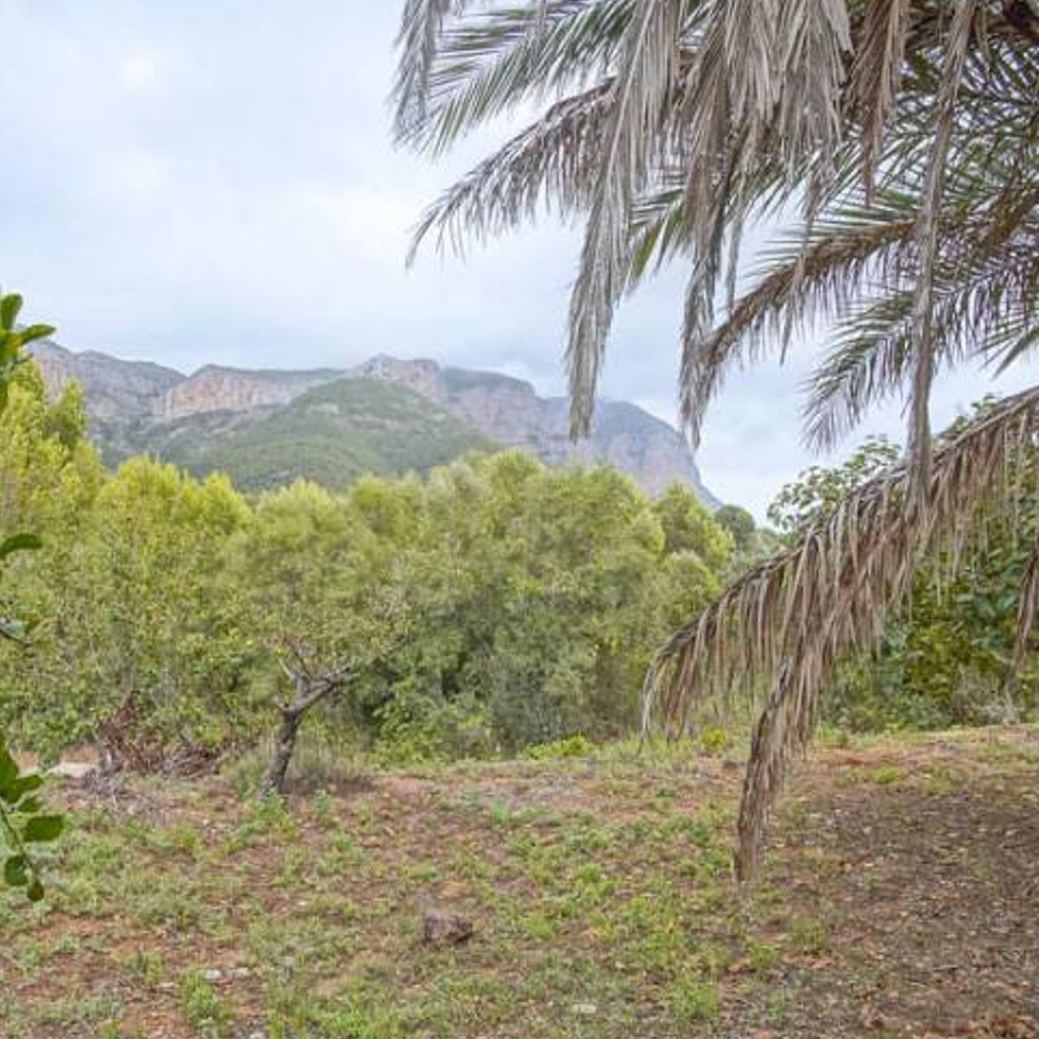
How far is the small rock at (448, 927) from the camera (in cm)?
402.0
